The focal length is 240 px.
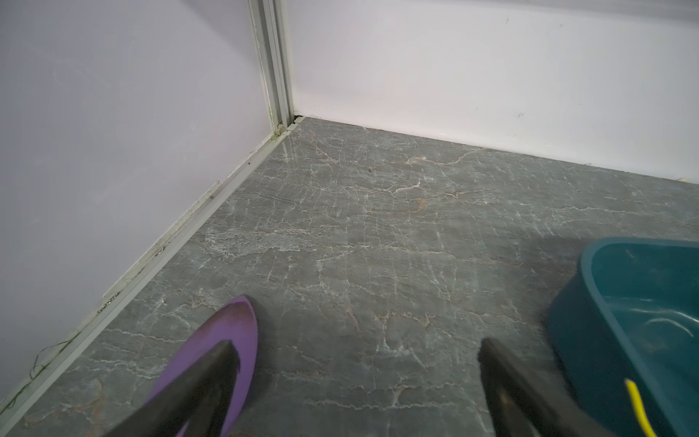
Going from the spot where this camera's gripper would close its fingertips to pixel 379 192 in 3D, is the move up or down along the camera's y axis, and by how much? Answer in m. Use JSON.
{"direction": "up", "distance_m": 0.077}

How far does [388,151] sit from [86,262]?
346 mm

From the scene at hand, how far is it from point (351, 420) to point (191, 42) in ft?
1.214

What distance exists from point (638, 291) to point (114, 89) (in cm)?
46.6

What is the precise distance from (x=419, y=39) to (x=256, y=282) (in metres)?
0.370

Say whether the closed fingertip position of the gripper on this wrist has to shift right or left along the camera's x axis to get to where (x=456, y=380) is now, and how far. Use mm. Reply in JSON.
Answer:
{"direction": "right", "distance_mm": 71}

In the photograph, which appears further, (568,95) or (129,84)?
(568,95)

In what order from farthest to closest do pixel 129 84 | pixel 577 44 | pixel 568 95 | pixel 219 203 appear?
1. pixel 568 95
2. pixel 577 44
3. pixel 219 203
4. pixel 129 84

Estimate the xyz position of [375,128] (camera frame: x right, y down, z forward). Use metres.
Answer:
(0.040, -0.147, 0.444)

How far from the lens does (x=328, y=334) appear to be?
0.616 ft

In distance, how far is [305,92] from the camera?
446 mm

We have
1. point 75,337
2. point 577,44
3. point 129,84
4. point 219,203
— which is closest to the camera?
point 75,337

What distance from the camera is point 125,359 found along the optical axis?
0.568ft

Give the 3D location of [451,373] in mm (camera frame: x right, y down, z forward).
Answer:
(68, 103, 171)

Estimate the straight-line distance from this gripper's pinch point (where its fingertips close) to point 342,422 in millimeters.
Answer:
90

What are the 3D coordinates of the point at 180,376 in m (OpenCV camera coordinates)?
(-0.051, 0.044, 0.072)

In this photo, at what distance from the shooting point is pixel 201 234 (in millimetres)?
252

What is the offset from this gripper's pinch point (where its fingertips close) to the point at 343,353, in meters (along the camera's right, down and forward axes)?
(-0.007, 0.043, 0.085)

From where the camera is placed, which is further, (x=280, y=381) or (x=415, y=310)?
(x=415, y=310)

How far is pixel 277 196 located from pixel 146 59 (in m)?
0.168

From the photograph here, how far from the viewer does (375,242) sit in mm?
249

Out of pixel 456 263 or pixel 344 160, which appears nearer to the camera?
pixel 456 263

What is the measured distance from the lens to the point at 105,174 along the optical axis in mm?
214

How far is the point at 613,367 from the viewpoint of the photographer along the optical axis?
0.131 metres

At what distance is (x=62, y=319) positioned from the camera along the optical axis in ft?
0.626

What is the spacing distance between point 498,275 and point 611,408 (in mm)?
102

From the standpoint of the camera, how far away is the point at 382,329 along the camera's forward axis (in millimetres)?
190
